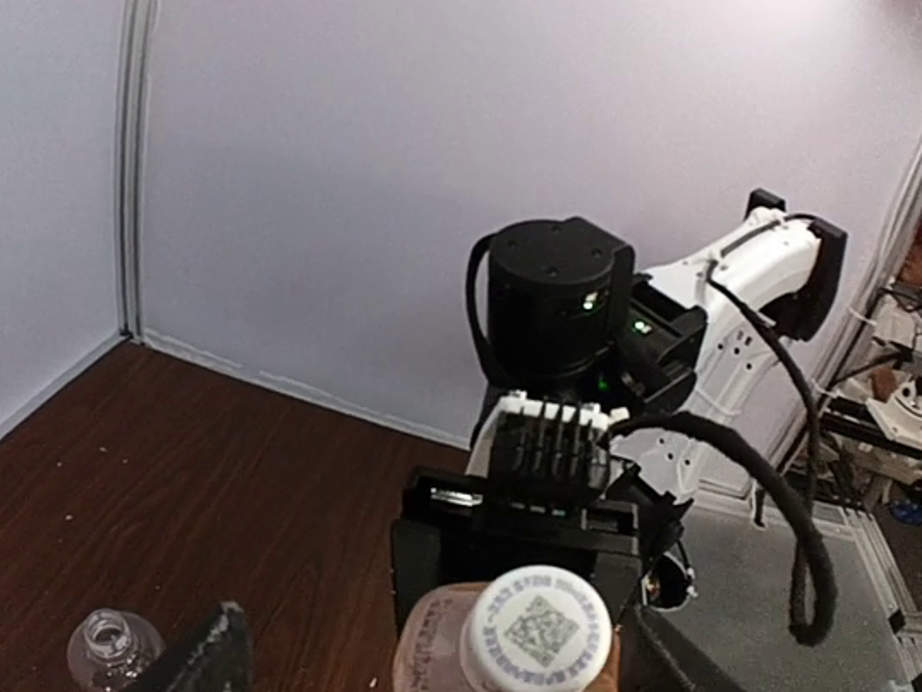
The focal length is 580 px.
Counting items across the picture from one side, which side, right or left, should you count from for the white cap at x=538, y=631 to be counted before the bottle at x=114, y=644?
Right.
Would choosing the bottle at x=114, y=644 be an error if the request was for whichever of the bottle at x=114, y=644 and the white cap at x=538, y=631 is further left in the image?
No.
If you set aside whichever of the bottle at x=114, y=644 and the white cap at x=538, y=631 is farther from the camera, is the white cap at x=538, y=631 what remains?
Yes.
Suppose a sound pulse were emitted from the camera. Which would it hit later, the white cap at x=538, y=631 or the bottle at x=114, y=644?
The bottle.
